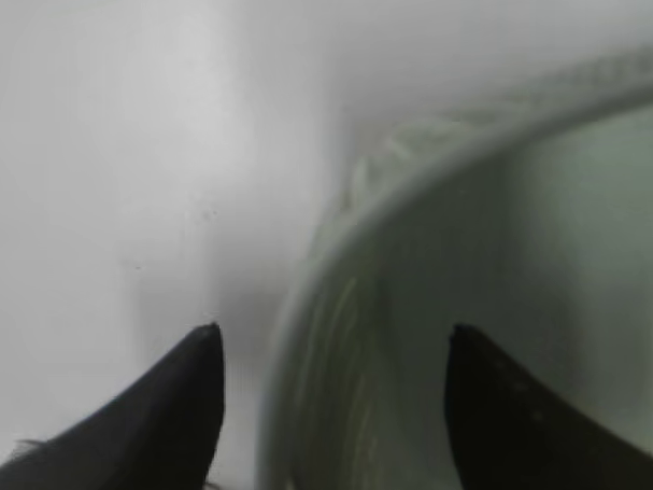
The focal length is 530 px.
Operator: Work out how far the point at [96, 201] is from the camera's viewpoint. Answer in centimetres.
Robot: Looks like 14 centimetres.
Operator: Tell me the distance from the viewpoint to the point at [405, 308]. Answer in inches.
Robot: Close to 6 inches.
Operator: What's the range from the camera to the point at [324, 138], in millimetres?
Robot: Roughly 136 millimetres from the viewpoint.
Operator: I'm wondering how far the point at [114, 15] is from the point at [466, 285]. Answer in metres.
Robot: 0.11 metres or so.
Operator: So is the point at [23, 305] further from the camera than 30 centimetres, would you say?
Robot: No.
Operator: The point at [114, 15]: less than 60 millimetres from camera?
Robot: No.
